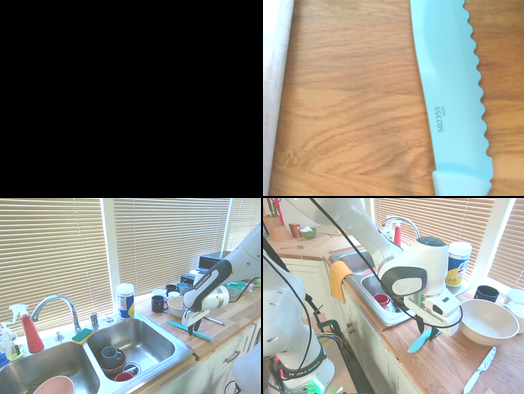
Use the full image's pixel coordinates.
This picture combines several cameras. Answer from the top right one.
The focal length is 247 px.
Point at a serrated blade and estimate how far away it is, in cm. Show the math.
Position in the image: (450, 81)
Edges: (425, 101), (483, 93)
Size in the image = √((483 - 425)² + (101 - 93)²) = 59 px
Physical size ≈ 3.4 cm
Depth = focal length · physical size / size in the image = 247 · 3.4 / 59 = 14.2 cm
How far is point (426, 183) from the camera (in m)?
0.14
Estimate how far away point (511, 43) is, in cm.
15.4
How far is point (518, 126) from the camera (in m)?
0.15
